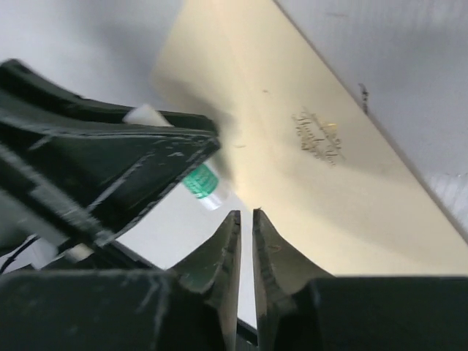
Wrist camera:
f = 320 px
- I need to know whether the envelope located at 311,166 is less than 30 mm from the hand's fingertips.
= nope
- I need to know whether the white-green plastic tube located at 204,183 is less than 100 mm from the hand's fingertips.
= yep
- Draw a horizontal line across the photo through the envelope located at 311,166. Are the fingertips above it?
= nope
